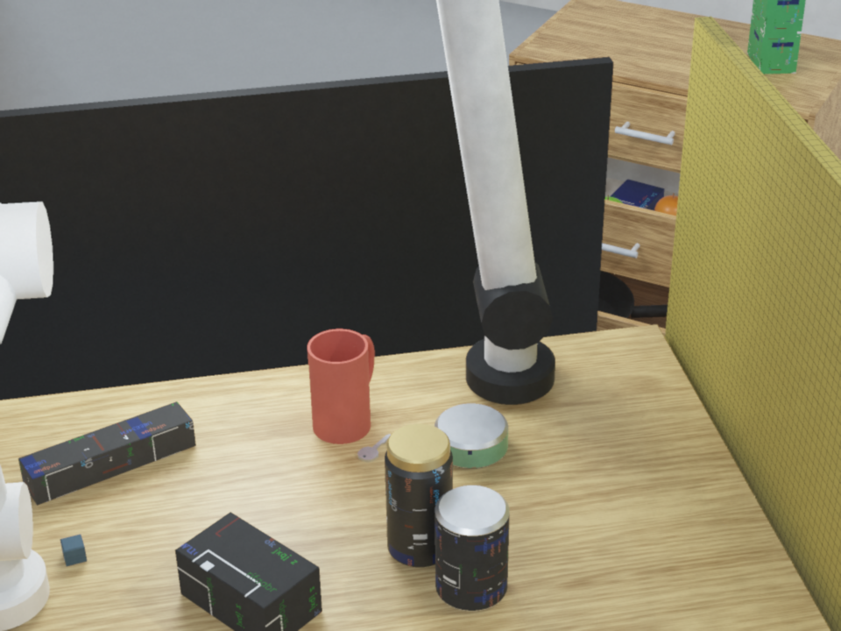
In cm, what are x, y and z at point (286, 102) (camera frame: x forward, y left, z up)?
(200.6, 17.8, 28.1)

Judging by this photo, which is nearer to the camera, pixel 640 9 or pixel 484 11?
pixel 484 11

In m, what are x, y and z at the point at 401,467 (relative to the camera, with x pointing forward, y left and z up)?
(1.515, 0.019, -0.152)

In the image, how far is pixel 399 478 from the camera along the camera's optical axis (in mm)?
1520

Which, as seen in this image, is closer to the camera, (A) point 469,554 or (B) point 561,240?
(A) point 469,554

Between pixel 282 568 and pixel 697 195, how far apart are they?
680 millimetres

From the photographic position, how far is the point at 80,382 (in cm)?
218.6

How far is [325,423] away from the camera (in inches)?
68.90

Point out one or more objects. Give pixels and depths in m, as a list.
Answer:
- cube (74,549): 1.585 m
- box (107,452): 1.695 m

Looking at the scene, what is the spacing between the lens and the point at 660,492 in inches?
66.25

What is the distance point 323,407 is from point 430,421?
0.450 feet

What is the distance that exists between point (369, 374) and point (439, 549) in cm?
34.9

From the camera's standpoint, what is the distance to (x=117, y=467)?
1.713m

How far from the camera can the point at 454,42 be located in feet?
5.200

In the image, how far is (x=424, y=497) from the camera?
152.7 cm

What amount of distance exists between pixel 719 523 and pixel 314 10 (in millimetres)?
3398

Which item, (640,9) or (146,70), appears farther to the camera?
(146,70)

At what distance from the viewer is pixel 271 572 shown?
1493mm
